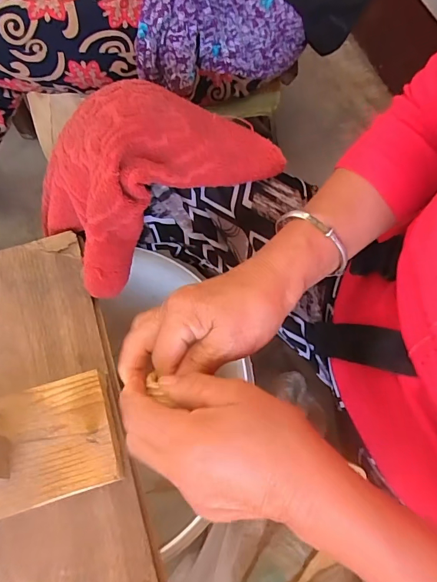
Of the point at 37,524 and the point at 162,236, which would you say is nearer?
the point at 37,524

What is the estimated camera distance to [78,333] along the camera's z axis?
39.8 cm

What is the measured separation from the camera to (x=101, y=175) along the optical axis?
0.34 metres

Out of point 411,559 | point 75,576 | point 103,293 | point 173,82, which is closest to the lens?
point 411,559

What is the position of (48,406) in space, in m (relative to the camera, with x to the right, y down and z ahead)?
(-0.144, 0.096, 0.352)

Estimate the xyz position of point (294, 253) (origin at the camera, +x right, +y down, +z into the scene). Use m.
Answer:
(0.053, -0.027, 0.294)

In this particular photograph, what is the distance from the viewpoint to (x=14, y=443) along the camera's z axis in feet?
1.12

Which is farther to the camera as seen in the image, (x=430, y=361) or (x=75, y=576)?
(x=75, y=576)

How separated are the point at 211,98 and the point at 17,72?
0.28 meters

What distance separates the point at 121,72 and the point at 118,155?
281 mm

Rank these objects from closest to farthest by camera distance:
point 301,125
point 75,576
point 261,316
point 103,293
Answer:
point 261,316 < point 75,576 < point 103,293 < point 301,125

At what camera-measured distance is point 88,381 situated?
14.22 inches

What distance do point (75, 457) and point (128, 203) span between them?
0.21 meters

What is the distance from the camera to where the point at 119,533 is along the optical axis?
1.114 ft

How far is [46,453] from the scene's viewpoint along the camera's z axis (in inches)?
13.33

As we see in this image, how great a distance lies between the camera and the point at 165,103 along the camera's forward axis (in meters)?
0.36

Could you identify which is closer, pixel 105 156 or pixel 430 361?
pixel 430 361

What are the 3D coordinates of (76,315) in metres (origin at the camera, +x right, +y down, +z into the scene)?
(-0.140, 0.023, 0.405)

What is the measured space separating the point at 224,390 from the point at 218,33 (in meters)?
0.47

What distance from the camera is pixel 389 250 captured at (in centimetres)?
35.6

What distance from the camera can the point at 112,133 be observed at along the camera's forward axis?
332 millimetres

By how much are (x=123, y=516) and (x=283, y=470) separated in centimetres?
17.2

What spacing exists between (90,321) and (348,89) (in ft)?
3.00
